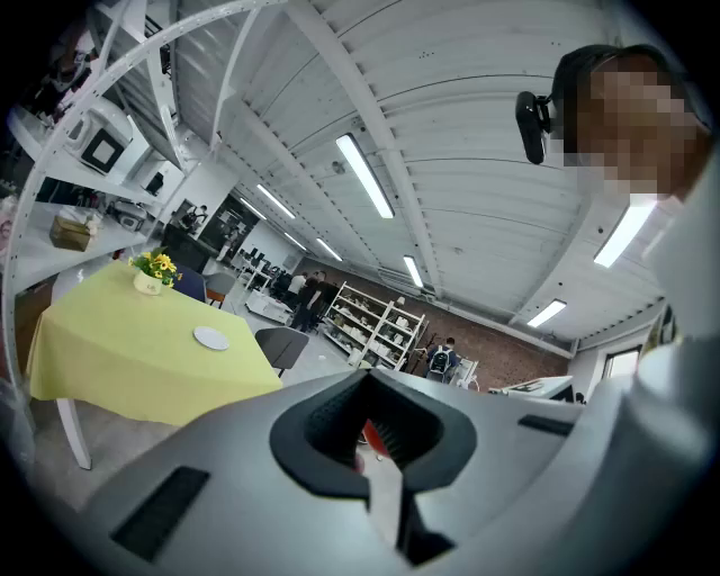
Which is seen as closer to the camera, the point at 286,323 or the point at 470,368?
the point at 470,368

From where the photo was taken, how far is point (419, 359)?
3.96 metres

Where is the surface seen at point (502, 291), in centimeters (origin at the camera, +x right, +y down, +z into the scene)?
(281.7, 13.4, 285.4)

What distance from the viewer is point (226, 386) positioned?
1.313ft

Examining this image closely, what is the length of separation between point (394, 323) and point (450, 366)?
189.5cm

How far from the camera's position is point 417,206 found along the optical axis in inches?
86.91

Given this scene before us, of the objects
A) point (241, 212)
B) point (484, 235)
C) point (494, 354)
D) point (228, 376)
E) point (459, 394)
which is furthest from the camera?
point (241, 212)

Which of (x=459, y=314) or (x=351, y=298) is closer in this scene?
(x=459, y=314)

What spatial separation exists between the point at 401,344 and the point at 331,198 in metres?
3.95

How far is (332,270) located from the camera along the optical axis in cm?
571.7

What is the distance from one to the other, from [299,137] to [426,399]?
3.20m

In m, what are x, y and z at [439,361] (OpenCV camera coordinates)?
(1.522, 1.514, 3.027)

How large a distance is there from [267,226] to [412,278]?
4651 millimetres

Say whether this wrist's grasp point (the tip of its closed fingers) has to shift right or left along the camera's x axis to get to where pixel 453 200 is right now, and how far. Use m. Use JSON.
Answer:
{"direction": "right", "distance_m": 1.149}

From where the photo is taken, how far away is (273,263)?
487.9 centimetres

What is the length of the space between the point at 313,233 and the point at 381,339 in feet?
12.49

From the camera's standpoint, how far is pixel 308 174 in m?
2.81

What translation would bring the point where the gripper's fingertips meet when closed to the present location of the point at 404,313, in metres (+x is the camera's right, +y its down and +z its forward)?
(1.134, 0.707, 4.379)

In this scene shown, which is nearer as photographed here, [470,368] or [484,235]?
[484,235]

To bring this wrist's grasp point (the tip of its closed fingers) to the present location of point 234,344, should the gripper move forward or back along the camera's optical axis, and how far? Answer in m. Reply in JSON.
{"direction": "forward", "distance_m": 0.523}

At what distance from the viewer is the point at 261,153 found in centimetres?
274.7

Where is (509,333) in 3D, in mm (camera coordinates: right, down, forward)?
(3674, 1212, 3393)

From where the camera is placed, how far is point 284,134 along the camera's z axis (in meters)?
2.06

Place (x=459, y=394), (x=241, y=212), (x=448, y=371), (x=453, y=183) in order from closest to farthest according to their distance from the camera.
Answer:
1. (x=459, y=394)
2. (x=453, y=183)
3. (x=448, y=371)
4. (x=241, y=212)

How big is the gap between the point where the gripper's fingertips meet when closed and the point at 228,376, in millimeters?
618

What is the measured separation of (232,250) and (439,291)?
6.41m

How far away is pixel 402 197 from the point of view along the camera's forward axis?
2055mm
